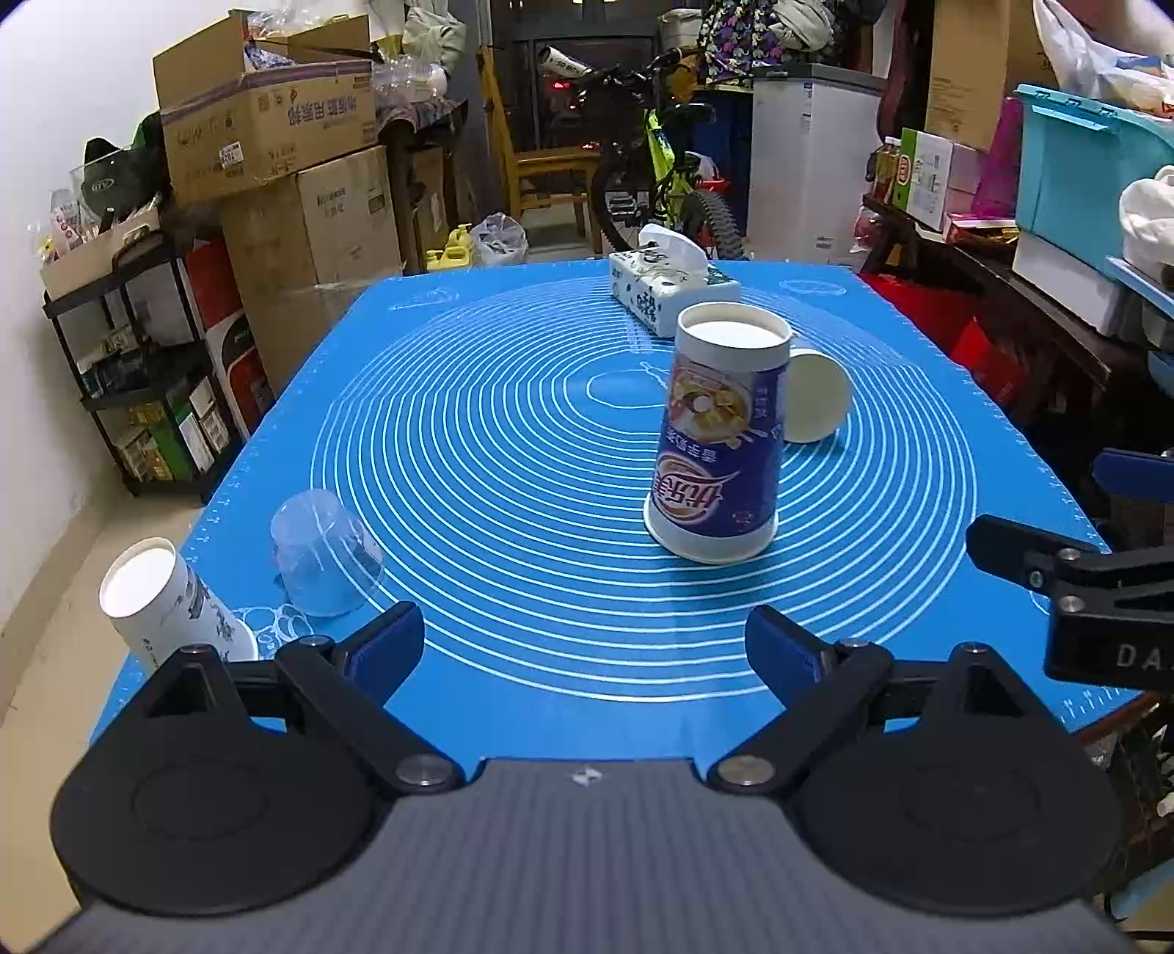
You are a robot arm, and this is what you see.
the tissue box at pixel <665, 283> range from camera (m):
0.481
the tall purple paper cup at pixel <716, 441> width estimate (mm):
60
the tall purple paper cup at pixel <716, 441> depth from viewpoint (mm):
253
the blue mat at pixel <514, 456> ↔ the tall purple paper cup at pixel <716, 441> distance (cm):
16.4
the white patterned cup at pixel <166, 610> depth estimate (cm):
18.5
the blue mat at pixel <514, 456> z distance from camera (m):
0.374
